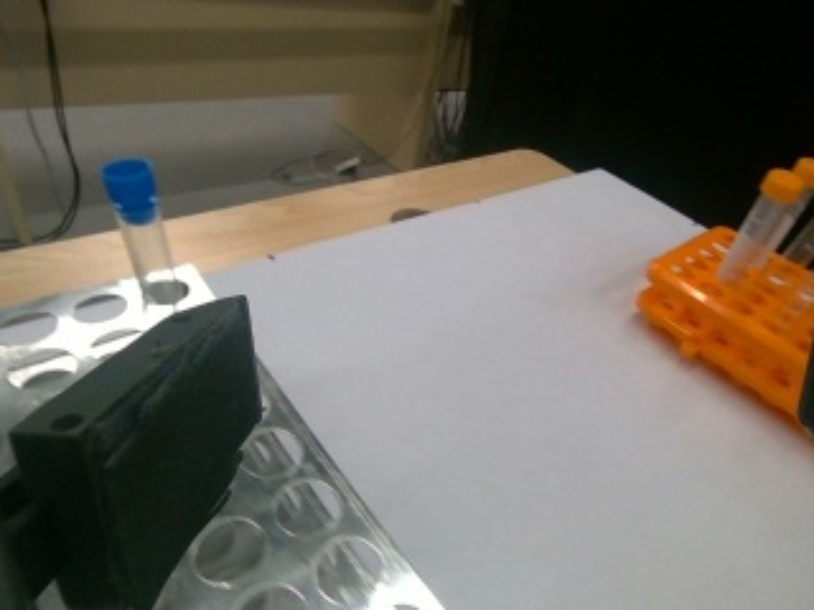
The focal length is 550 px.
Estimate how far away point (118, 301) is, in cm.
21.6
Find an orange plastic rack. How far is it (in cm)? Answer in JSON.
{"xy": [738, 324], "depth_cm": 34.6}
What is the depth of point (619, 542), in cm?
26.2
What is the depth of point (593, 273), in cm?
44.7
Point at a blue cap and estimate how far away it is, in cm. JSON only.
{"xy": [128, 171], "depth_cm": 19.3}
